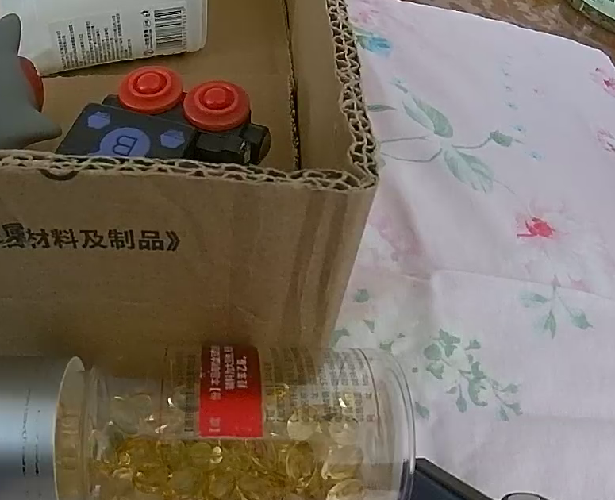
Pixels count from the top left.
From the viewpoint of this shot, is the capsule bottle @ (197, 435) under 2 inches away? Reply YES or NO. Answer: NO
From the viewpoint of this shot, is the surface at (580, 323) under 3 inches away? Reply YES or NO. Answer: NO
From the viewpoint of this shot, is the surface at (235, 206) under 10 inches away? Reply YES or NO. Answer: YES
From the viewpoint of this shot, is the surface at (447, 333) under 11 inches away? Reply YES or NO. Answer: YES
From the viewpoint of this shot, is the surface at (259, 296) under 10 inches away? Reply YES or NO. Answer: YES
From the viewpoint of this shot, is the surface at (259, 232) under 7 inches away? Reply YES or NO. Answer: YES
